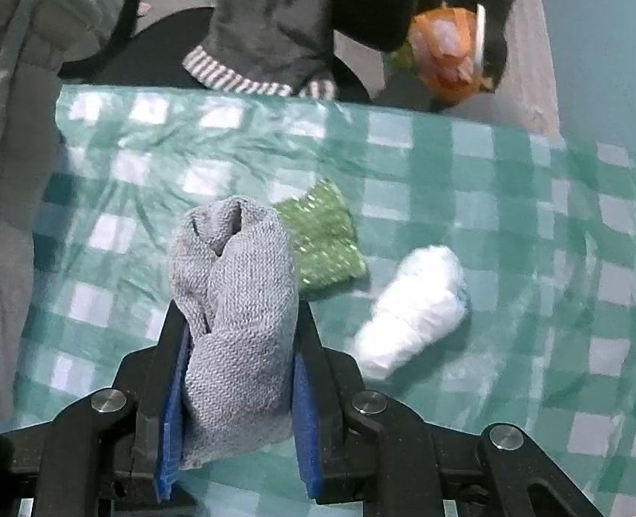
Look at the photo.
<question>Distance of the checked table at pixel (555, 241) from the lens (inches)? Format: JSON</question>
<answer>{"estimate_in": 12.9}</answer>
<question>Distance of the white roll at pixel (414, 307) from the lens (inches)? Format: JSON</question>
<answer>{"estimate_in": 10.8}</answer>
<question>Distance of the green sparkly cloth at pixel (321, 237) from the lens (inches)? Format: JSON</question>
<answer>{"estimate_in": 12.7}</answer>
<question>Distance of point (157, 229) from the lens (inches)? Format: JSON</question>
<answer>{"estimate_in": 13.4}</answer>
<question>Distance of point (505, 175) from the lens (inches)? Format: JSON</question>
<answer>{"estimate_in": 13.5}</answer>
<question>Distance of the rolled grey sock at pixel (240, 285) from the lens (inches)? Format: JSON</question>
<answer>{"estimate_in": 3.9}</answer>
